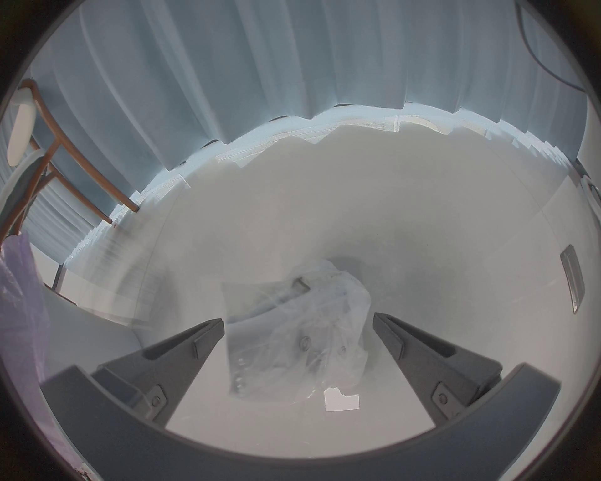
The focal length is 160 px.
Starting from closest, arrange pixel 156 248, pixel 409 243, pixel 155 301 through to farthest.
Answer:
1. pixel 409 243
2. pixel 155 301
3. pixel 156 248

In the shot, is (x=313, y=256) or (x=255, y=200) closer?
(x=313, y=256)

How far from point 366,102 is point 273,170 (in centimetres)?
30.1

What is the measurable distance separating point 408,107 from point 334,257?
40.1 centimetres

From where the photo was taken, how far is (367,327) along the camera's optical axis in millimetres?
131

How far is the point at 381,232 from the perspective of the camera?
0.574 ft

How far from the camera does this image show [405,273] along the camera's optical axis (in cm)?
14.6

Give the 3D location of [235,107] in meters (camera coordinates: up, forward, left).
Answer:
(0.295, 0.283, 0.143)

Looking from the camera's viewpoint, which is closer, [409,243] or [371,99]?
[409,243]

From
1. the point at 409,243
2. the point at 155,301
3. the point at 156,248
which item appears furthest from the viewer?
the point at 156,248

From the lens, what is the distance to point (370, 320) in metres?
0.136

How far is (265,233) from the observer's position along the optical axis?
0.698ft

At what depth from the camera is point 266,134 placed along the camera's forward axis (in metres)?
0.360

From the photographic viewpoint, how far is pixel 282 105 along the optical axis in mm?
339

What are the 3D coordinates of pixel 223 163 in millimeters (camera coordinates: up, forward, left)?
(184, 346, 183)

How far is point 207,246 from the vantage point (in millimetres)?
223

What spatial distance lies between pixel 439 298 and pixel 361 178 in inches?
7.37

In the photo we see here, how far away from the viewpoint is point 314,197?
227 millimetres

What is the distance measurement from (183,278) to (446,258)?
0.343m

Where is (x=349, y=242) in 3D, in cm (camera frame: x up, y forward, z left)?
(-0.2, 17.8, -5.6)

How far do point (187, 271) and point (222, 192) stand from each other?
162mm

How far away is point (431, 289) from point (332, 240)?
0.119 metres

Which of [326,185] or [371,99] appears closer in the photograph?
[326,185]
